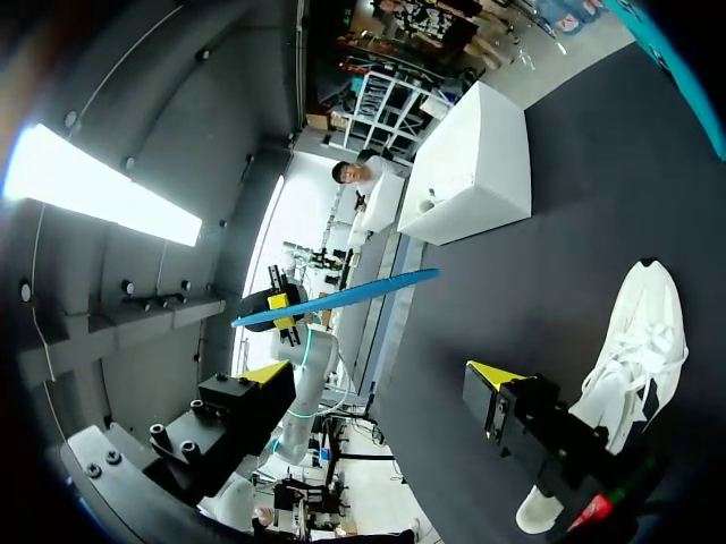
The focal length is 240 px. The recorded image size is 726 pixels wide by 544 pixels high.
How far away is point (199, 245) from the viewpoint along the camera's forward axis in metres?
3.269

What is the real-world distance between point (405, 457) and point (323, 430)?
5.336 feet

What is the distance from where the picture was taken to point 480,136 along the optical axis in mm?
333

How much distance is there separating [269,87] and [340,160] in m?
2.240

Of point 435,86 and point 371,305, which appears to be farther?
point 435,86

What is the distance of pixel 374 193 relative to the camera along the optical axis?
60.33 inches

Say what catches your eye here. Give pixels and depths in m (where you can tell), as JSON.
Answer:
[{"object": "shoe", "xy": [635, 353]}, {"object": "white shoebox", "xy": [477, 170], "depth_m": 0.328}, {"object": "insole", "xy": [342, 297]}]

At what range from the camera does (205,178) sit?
2.853 metres

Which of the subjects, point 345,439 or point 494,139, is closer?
point 494,139

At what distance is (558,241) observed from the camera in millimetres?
294

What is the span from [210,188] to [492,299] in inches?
173.48

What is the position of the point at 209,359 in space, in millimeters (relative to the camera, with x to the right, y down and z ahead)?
(-3760, 1787, 4054)

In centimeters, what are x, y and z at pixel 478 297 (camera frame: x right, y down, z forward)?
(20.8, 3.9, 47.4)

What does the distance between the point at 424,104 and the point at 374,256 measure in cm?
258.7

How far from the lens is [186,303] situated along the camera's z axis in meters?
2.848

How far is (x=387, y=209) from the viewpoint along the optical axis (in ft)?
4.580

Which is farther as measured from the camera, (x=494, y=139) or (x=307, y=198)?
(x=307, y=198)

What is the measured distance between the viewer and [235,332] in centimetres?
420.7
